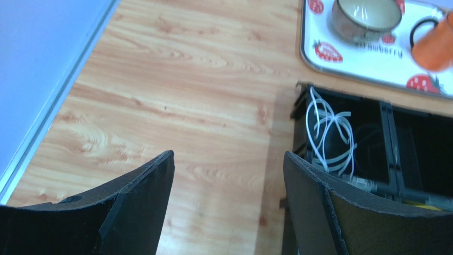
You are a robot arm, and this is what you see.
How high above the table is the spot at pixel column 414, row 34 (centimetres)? Approximately 2.5 centimetres
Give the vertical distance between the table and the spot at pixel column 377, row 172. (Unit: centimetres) Approximately 6.4 centimetres
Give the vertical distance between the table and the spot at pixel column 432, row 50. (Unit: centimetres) Approximately 4.1 centimetres
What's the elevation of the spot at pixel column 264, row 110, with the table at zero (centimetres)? Approximately 0.0 centimetres
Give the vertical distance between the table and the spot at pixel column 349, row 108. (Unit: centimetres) Approximately 2.1 centimetres
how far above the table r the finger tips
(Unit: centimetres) Approximately 20.5 centimetres
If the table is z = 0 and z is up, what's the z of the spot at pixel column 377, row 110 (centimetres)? Approximately 7.6 centimetres
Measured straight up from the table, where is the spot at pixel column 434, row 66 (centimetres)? Approximately 2.0 centimetres
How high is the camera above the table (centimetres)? Approximately 34.9 centimetres
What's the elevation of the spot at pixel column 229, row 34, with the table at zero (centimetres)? Approximately 0.0 centimetres
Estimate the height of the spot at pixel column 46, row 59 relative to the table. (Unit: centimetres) Approximately 2.5 centimetres
